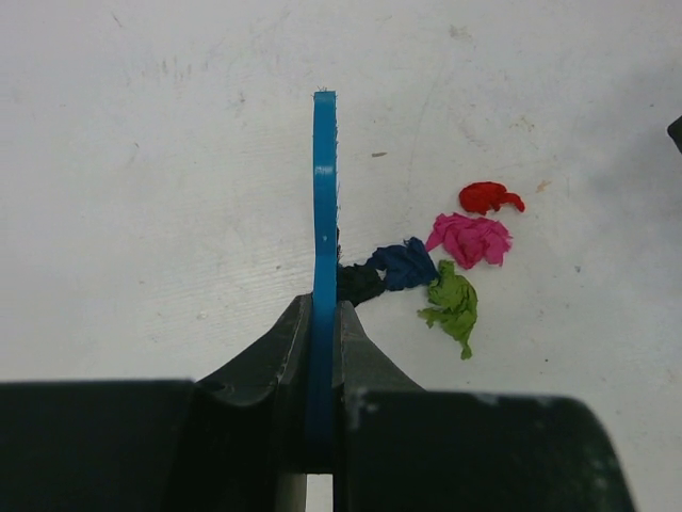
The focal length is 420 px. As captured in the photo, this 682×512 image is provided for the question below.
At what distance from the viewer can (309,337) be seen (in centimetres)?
10.2

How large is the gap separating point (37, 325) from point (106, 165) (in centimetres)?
14.0

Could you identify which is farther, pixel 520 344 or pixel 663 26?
pixel 663 26

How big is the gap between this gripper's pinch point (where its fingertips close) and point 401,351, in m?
0.19

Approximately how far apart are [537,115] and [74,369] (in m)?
0.43

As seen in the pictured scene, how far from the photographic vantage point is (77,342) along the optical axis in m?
0.33

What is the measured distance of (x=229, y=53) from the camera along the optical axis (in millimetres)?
358

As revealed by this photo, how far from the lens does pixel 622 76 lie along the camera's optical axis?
353 mm

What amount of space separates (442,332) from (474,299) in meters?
0.04

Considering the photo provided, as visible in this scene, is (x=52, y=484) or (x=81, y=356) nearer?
(x=52, y=484)

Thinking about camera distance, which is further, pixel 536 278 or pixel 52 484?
pixel 536 278

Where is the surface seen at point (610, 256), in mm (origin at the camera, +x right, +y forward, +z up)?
(219, 335, 3)

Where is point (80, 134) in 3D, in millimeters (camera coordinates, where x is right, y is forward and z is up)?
(-218, 350, 106)

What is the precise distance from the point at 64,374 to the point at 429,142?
1.143ft

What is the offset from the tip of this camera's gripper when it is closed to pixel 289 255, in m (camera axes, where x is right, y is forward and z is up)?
(-0.035, 0.188, 0.021)

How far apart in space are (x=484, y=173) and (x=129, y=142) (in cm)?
29.7

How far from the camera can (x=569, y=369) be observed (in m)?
0.33

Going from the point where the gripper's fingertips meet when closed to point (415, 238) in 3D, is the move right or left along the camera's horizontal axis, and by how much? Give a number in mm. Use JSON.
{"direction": "right", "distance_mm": 65}

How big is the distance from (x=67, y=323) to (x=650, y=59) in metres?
0.53

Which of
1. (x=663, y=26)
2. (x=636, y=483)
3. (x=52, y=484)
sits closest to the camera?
(x=52, y=484)

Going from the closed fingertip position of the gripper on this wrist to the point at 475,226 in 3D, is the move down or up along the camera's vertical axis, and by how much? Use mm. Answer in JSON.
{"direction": "up", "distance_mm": 43}

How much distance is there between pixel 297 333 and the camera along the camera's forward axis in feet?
0.34

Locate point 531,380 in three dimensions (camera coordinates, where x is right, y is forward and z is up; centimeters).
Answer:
(15.0, 32.5, -9.3)

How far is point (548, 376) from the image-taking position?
1.067ft

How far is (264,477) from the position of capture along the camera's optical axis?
5.9 cm

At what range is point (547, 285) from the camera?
0.33 metres

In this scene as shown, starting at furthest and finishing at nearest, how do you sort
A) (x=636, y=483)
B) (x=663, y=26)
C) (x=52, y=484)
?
(x=663, y=26), (x=636, y=483), (x=52, y=484)
